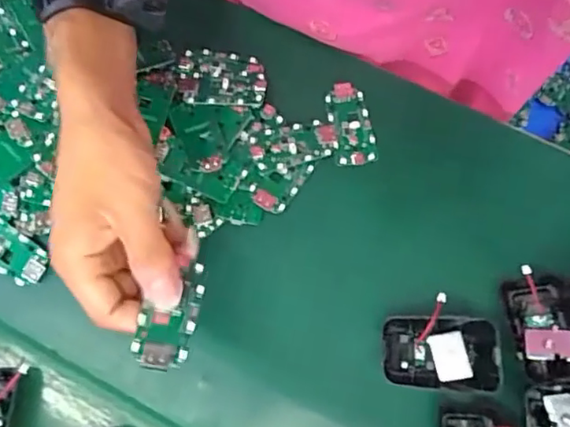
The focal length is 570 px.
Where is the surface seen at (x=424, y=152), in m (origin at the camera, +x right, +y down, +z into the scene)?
(0.106, -0.048, 0.436)

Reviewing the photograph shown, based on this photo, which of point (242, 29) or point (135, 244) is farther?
point (242, 29)

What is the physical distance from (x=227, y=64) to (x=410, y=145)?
0.512ft

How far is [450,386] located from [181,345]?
0.173 metres

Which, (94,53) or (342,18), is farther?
(342,18)

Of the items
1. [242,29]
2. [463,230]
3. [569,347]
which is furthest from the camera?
[242,29]

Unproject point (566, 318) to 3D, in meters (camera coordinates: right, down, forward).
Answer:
(0.181, 0.066, 0.384)

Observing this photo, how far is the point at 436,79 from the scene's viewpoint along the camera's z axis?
46.1 centimetres

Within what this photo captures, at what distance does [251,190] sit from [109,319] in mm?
141

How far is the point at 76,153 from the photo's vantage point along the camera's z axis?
0.295 m

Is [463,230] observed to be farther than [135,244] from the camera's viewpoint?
Yes

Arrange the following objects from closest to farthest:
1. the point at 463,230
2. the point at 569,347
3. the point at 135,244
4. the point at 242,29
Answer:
1. the point at 135,244
2. the point at 569,347
3. the point at 463,230
4. the point at 242,29

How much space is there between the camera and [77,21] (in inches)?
12.85

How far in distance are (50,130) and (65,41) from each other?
0.092m

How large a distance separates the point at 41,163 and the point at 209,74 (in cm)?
14.0

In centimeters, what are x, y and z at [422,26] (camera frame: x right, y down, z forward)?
(9.8, -13.7, 40.4)

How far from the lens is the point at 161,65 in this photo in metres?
0.429

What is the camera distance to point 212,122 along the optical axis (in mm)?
410

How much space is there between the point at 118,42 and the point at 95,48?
2.4cm

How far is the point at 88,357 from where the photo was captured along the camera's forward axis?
38.5cm

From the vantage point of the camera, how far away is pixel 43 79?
40.1 cm

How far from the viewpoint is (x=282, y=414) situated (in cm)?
37.6

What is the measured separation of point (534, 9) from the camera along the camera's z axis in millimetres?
345
